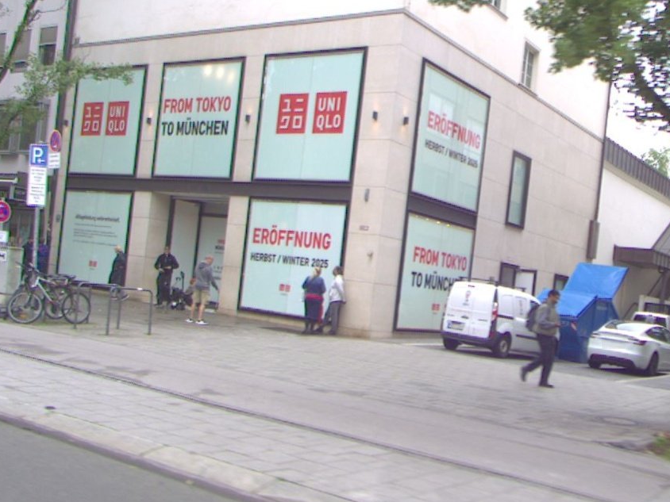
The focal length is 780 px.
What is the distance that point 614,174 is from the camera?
34029mm

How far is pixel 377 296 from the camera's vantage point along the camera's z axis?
20965 millimetres

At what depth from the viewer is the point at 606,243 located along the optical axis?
33.8 m

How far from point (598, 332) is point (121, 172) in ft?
55.1

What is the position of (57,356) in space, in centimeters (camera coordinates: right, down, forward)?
(-388, 147, 1182)

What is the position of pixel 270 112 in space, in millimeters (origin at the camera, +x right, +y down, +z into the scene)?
(-1811, -3909, 23910)

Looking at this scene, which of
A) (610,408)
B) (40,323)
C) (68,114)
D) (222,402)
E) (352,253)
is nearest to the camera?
(222,402)

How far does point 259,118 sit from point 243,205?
2.52 metres

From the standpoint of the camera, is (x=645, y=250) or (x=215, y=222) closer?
(x=215, y=222)

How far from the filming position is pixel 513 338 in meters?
19.6

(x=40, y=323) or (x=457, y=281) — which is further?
(x=457, y=281)

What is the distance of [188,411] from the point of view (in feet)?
27.9

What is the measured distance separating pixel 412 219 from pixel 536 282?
6.49 meters

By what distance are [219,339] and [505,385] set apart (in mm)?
6293

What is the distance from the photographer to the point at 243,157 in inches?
963

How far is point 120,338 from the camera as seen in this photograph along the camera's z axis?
49.8 ft

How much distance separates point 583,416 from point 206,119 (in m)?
17.9

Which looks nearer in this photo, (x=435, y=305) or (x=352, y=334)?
(x=352, y=334)

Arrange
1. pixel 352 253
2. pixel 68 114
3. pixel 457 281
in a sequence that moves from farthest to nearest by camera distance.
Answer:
pixel 68 114 > pixel 352 253 > pixel 457 281

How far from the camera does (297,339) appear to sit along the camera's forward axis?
1870 centimetres

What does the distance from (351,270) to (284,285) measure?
2.42 metres

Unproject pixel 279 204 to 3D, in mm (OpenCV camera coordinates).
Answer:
(-1542, -1277, 23341)

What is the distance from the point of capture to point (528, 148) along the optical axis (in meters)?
27.0
